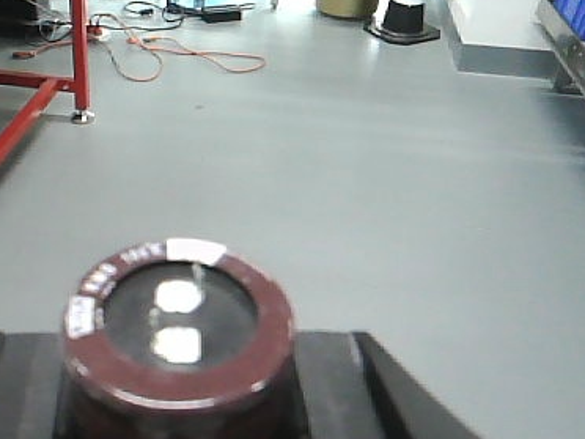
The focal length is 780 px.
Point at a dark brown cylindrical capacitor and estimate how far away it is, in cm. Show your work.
Position in the image: (178, 332)
Opposite edges: (71, 409), (282, 409)
Apparent size = 282 - 71 = 211 px
Physical size ≈ 2.4 cm
Distance from the camera = focal length · physical size / apparent size = 780 · 2.4 / 211 = 8.9 cm
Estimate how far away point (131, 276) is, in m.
0.103
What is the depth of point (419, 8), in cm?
328.1
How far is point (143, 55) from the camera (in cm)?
315.0
